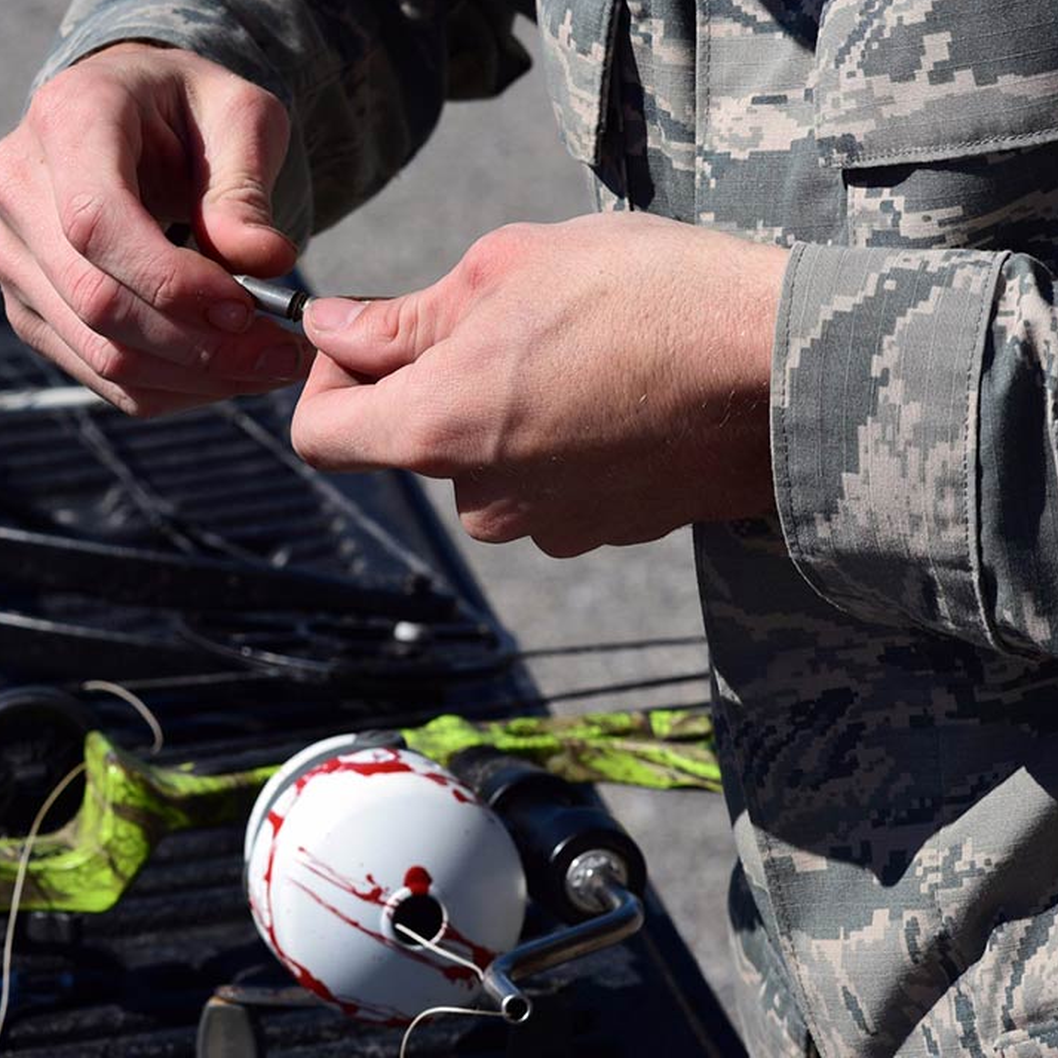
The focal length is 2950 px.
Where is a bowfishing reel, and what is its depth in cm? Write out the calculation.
Pixel: (431, 877)
Endpoints: (247, 865), (641, 886)
Size in pixels = √((641 - 247)² + (886 - 865)²) = 395 px
Physical size ≈ 12.1 cm
Depth = focal length × physical size / size in pixels = 2950 × 12.1 / 395 = 90.4 cm
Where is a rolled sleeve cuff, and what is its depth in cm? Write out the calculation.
Pixel: (885, 429)
Endpoints: (874, 250), (894, 621)
Size in pixels = √((894 - 874)² + (621 - 250)²) = 372 px
Physical size ≈ 9.2 cm
Depth = focal length × physical size / size in pixels = 2950 × 9.2 / 372 = 73.0 cm
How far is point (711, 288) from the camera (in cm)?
74.9
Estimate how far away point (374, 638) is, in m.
1.185
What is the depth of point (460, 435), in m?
0.764
